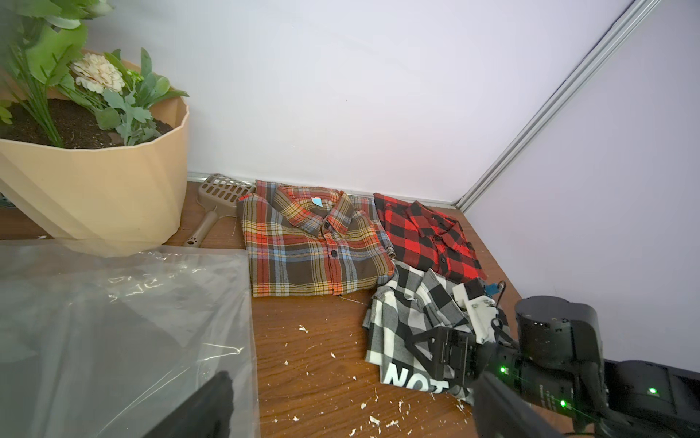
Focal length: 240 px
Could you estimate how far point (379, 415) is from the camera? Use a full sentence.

Looking through the camera, point (379, 415) is about 34.9 centimeters away.

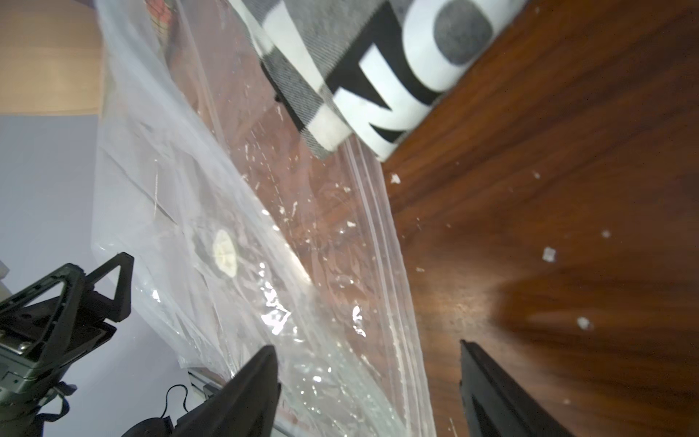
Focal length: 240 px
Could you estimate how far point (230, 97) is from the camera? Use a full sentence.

Looking through the camera, point (230, 97) is about 24.5 centimeters away.

